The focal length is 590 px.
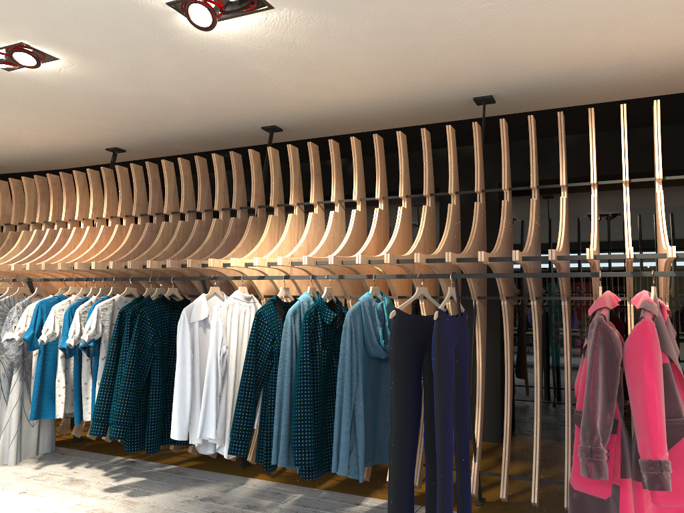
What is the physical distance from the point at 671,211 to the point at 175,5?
474cm

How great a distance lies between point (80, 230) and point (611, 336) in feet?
15.8

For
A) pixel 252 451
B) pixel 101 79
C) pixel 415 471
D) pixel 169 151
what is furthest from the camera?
pixel 169 151

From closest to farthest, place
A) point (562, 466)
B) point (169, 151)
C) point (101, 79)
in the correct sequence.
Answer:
point (101, 79), point (562, 466), point (169, 151)

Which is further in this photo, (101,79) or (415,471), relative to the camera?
(101,79)

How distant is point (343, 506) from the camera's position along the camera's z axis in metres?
3.69

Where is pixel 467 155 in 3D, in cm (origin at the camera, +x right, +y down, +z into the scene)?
(128, -93, 603)

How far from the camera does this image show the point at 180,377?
379 cm

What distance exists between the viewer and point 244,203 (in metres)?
5.02

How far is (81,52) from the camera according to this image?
12.0 feet

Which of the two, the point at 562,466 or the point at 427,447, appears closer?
the point at 427,447

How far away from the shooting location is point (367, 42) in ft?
11.3

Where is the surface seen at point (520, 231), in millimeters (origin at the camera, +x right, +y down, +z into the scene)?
(1837, -153, 6111)

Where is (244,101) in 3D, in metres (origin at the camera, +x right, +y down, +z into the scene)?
(-0.74, -1.10, 4.49)

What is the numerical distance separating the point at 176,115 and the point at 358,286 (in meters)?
2.06

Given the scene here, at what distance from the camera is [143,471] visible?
4.40 metres

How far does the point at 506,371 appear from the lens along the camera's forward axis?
3851mm

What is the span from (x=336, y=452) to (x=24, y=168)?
5.45 meters

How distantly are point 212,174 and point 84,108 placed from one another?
2.75 m

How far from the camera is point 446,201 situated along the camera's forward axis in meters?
6.08

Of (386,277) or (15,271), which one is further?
(15,271)

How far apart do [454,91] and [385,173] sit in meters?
0.77

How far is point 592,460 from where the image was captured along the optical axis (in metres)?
2.66
